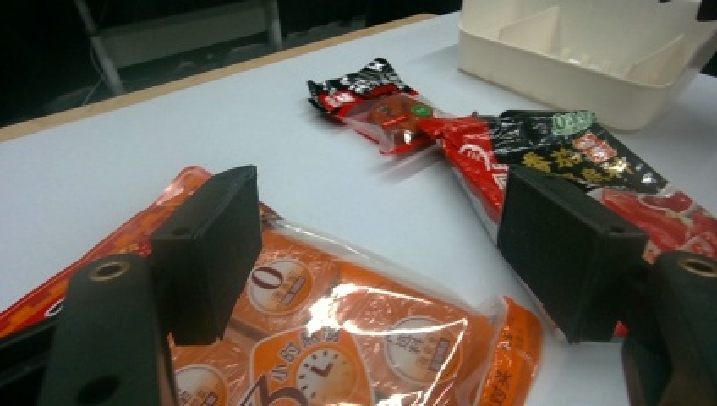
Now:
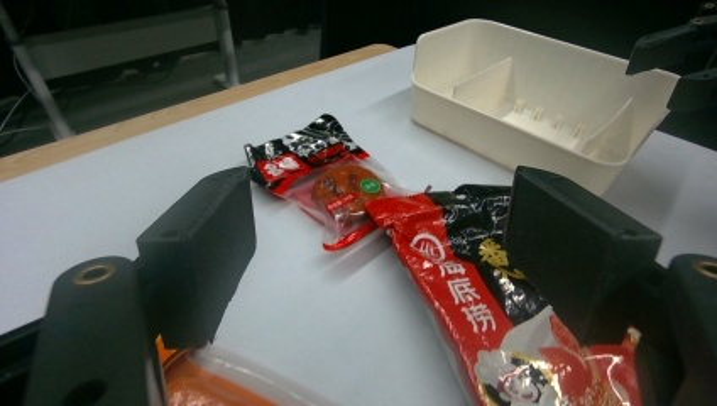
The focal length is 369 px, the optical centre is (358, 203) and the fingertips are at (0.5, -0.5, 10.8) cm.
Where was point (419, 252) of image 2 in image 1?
[466, 157]
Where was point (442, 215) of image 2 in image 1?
[488, 129]
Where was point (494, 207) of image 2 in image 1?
[538, 126]
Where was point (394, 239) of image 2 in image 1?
[444, 146]
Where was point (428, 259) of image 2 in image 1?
[474, 160]
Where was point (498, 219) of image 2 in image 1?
[542, 136]
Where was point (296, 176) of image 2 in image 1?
[354, 105]
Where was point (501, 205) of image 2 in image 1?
[545, 125]
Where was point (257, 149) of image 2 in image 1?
[318, 86]
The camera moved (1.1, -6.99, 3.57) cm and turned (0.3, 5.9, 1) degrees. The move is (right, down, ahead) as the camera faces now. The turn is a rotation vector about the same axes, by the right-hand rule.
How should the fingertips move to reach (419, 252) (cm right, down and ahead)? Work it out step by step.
In image 1: (466, 157)
Lens distortion: small
Corrected for the turn = (466, 157) rotated by (-0.3, -5.9, -1) degrees = (425, 159)
Disparity in y = 159 - 252 = -93 px
Pixels from centre = 159 - 203 = -44 px
Depth = (focal length · move down - pixels from centre · move ahead) / disparity = (369 · (-6.99) - (-44) · 3.57) / (-93) = (-2579.31 - (-157.08)) / (-93) = -2422.23 / (-93) = 26.0 cm
Right of the camera = (x - centre x) · depth / focal length = (419 - 358) · 26.0 / 369 = 4.3 cm
Down from the camera = (y - centre y) · depth / focal length = (252 - 203) · 26.0 / 369 = 3.5 cm
Offset = (right, down, depth) - fingertips = (4.3, 3.5, 26.0) - (0.5, -0.5, 10.8) = (3.8, 4.0, 15.2) cm
If I closed now, would that point be between the fingertips? no
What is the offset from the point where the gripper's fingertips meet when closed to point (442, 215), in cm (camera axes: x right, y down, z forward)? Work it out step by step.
In image 1: (488, 129)
Lens distortion: small
Corrected for the turn = (488, 129) rotated by (-0.3, -5.9, -1) degrees = (445, 131)
Disparity in y = 131 - 215 = -84 px
Pixels from centre = 131 - 203 = -72 px
Depth = (focal length · move down - pixels from centre · move ahead) / disparity = (369 · (-6.99) - (-72) · 3.57) / (-84) = (-2579.31 - (-257.04)) / (-84) = -2322.27 / (-84) = 27.6 cm
Right of the camera = (x - centre x) · depth / focal length = (442 - 358) · 27.6 / 369 = 6.3 cm
Down from the camera = (y - centre y) · depth / focal length = (215 - 203) · 27.6 / 369 = 0.9 cm
Offset = (right, down, depth) - fingertips = (6.3, 0.9, 27.6) - (0.5, -0.5, 10.8) = (5.8, 1.4, 16.8) cm
If I closed now, would that point be between the fingertips? no
